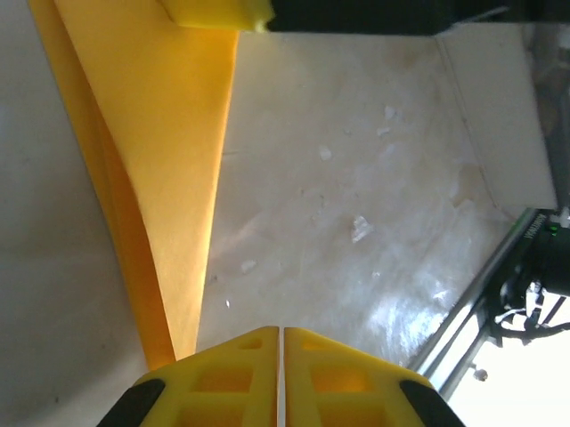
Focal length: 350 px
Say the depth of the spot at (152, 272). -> 10 cm
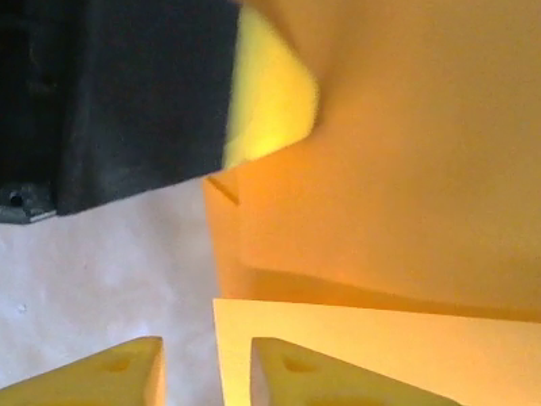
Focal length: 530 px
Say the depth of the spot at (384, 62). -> 13 cm
